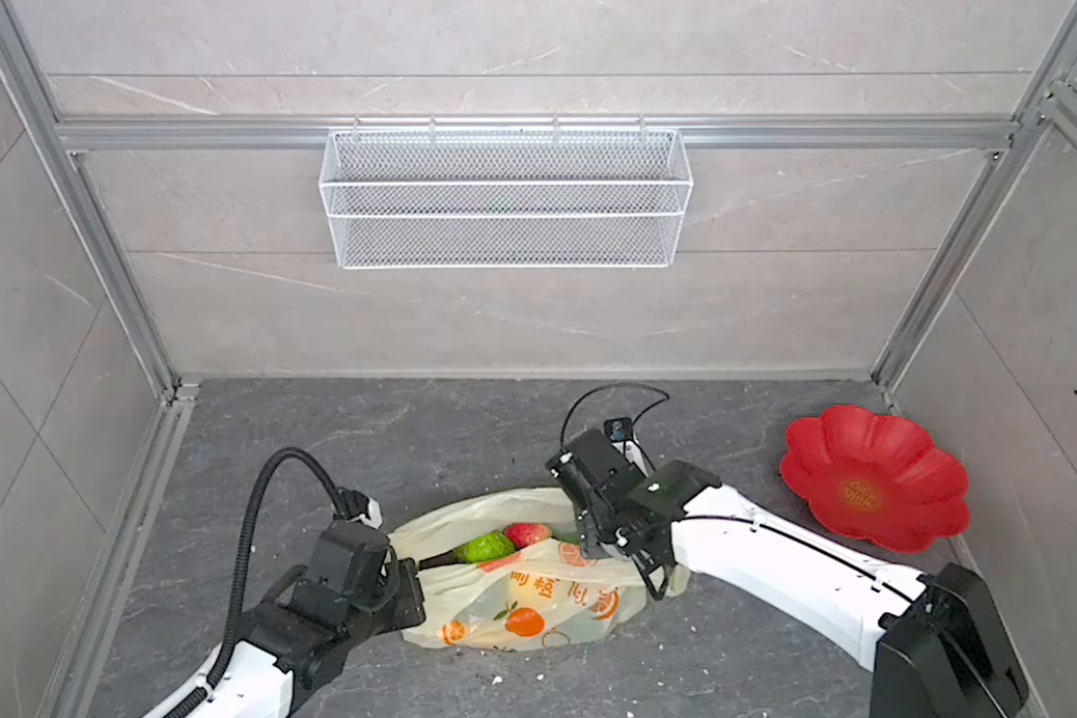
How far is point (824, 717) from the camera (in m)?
0.884
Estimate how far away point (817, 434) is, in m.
1.123
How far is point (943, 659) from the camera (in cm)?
46.8
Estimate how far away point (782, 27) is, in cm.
85.7
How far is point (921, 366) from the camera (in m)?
1.215
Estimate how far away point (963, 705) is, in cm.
47.7
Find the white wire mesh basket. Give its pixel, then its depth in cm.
(433, 189), 98.7 cm
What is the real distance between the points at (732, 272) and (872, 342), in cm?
30.1
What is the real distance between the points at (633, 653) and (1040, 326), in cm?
65.3
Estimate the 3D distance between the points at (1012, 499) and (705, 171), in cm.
59.2
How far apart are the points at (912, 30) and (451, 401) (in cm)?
76.2
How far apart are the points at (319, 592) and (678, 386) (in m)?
0.760
